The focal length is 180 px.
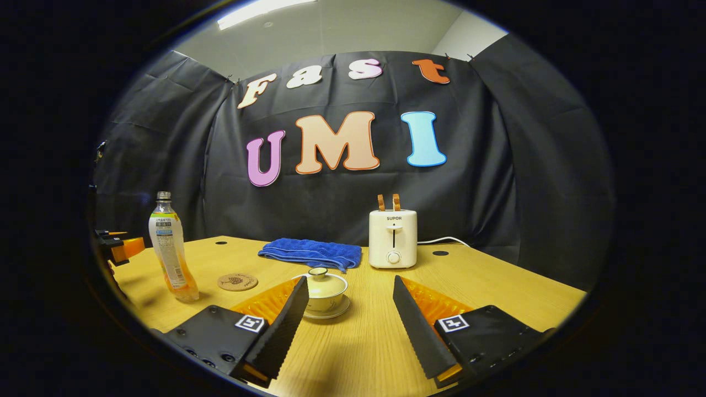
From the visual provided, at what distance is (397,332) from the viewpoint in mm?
183

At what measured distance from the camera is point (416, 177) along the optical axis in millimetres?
797

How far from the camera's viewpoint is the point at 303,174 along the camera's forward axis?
2.800 ft

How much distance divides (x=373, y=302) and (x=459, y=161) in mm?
783

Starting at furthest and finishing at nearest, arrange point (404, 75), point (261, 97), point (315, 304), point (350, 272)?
point (261, 97)
point (404, 75)
point (350, 272)
point (315, 304)

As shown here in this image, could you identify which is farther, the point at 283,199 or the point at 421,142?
the point at 283,199

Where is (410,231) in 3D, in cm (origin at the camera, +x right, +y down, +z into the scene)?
(15.6, 9.0, 45.3)

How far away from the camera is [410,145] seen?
0.79 m

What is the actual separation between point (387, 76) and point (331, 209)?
95.5 centimetres

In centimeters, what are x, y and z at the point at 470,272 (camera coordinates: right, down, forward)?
(31.4, 21.1, 35.9)

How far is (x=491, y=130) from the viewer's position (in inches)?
25.56

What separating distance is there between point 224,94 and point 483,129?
70.44 inches

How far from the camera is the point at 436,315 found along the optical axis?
0.08m

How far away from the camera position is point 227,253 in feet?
1.68

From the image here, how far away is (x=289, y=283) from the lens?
0.411ft

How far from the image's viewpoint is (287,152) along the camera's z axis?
863 mm

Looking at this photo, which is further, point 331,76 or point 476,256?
point 331,76

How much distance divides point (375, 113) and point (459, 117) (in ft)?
1.54

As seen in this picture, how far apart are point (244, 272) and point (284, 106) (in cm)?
102.1

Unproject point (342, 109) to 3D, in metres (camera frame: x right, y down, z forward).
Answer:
(-0.055, -0.567, 0.825)

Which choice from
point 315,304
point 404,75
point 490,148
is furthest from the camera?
point 404,75

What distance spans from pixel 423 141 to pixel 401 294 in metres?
0.84
